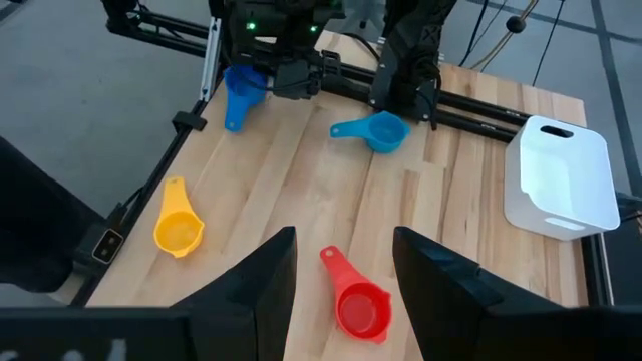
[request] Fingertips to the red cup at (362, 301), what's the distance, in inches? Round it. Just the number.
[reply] 16
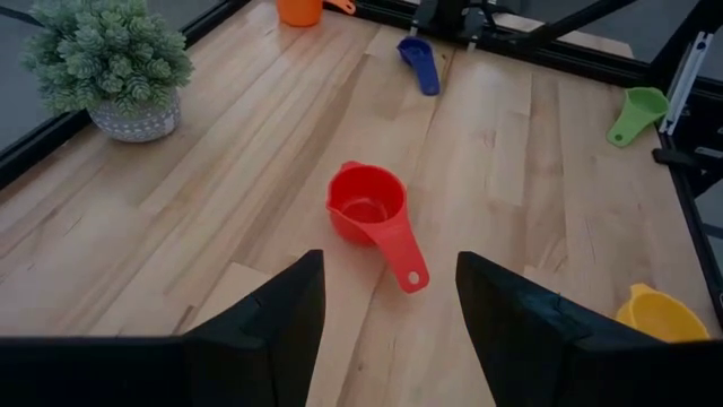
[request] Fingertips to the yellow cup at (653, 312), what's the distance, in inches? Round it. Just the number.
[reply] 14
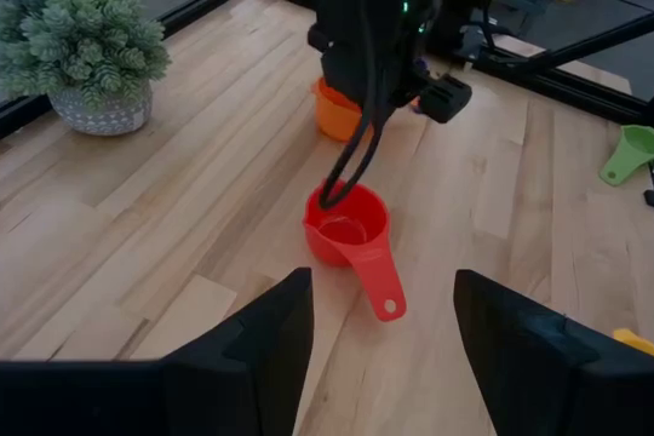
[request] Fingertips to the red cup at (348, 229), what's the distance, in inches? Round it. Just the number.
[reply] 12
